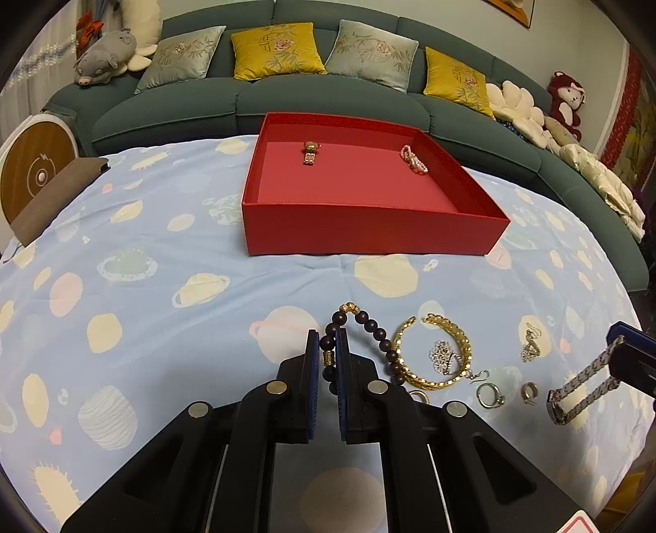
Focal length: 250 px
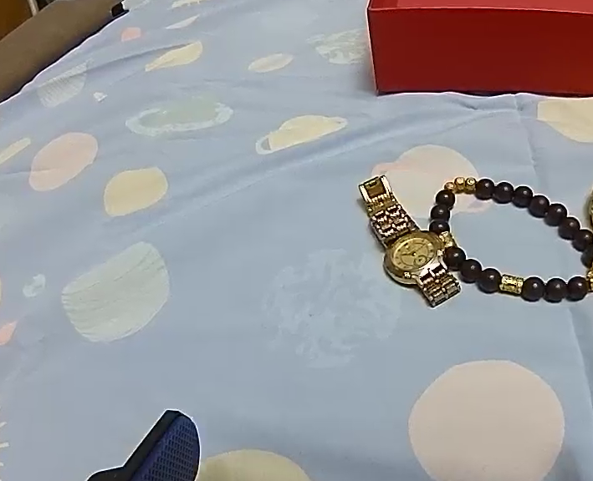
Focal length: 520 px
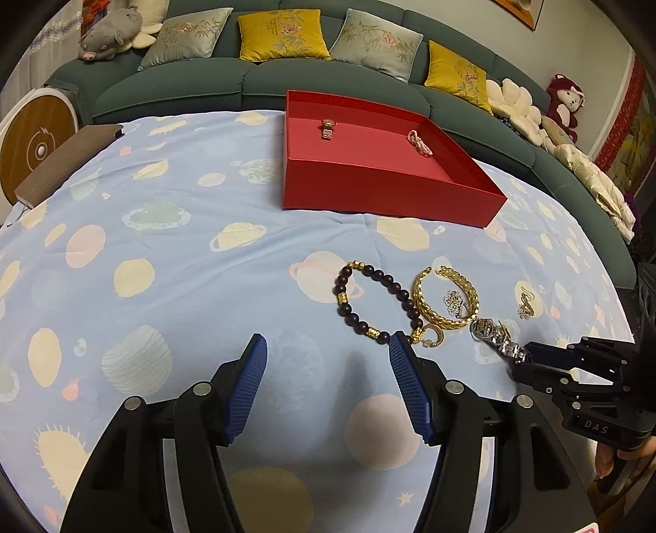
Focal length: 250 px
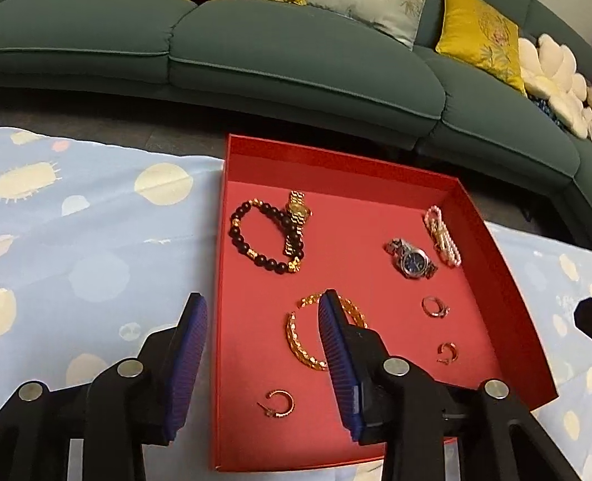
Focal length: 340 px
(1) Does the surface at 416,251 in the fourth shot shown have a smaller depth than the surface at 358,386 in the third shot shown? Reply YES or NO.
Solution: NO
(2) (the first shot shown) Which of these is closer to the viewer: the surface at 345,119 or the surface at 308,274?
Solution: The surface at 308,274
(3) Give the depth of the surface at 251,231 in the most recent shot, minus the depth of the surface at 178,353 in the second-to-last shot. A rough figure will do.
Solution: 14 cm
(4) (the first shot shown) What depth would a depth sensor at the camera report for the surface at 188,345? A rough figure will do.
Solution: About 14 cm
